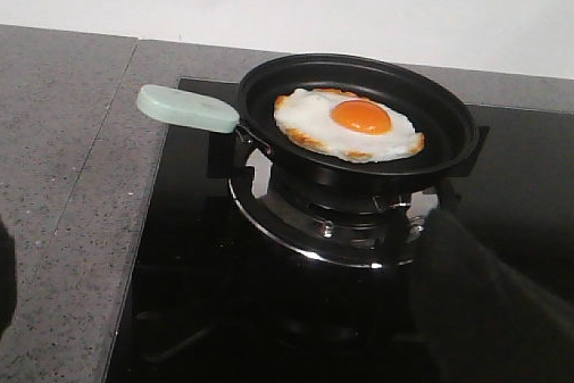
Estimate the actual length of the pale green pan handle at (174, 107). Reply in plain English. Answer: The estimate for the length of the pale green pan handle at (174, 107) is 6.3 centimetres.
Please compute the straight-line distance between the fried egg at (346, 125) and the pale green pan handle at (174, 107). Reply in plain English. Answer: The distance from the fried egg at (346, 125) to the pale green pan handle at (174, 107) is 13.9 centimetres.
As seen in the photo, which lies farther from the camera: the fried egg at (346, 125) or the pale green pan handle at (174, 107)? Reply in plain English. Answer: Of the fried egg at (346, 125) and the pale green pan handle at (174, 107), the more distant from the viewpoint is the fried egg.
